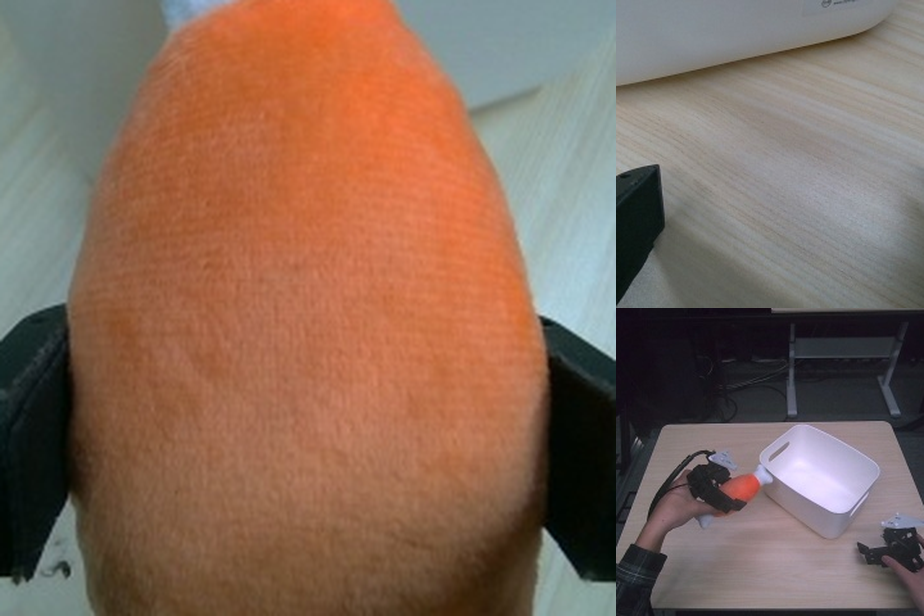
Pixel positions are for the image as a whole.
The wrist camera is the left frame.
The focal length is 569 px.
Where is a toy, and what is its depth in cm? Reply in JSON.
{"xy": [306, 314], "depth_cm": 6.4}
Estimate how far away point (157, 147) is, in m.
0.07
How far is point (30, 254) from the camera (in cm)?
25.0
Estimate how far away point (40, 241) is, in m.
0.25
